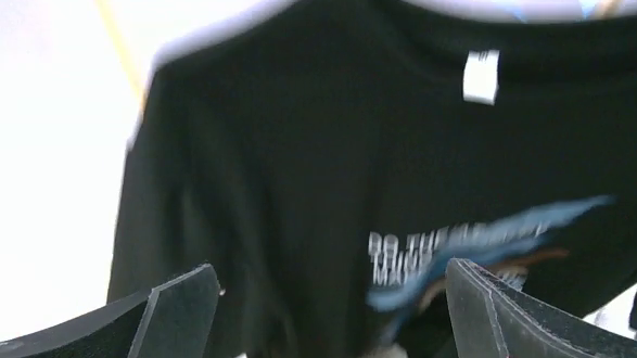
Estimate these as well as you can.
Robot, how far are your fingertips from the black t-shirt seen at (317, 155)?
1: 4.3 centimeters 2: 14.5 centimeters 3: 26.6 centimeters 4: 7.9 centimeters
2
